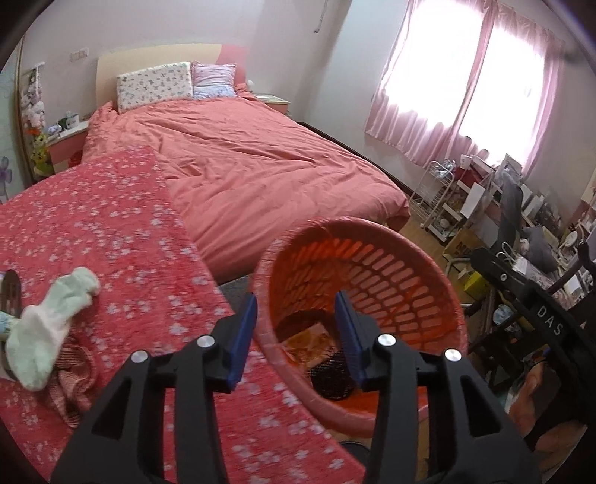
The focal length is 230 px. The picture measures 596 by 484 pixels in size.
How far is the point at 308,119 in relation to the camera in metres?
2.85

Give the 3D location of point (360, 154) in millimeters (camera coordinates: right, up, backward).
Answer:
(750, 1066, -2510)

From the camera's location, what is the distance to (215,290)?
0.608 feet

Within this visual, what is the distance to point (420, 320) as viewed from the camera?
305 millimetres

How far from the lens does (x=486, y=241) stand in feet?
4.49

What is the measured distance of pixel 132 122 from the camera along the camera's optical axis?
3.379ft

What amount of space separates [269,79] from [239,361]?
285.7 centimetres

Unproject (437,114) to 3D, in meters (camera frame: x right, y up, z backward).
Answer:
(1.338, 1.230, -1.621)

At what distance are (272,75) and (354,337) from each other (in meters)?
2.87

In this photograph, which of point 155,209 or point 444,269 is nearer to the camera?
point 155,209

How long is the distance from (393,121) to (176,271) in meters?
2.48

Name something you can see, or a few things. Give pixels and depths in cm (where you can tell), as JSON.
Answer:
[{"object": "floral quilt", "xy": [112, 231], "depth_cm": 19.3}, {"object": "crumpled reddish cloth", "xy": [74, 376]}, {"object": "pale sock", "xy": [48, 327]}]

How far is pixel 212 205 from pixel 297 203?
0.880 feet

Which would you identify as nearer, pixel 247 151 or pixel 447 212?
pixel 247 151

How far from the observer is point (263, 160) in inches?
36.75

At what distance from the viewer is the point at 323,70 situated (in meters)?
2.35

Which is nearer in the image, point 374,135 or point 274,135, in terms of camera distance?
point 274,135

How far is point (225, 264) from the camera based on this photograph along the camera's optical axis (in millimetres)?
548
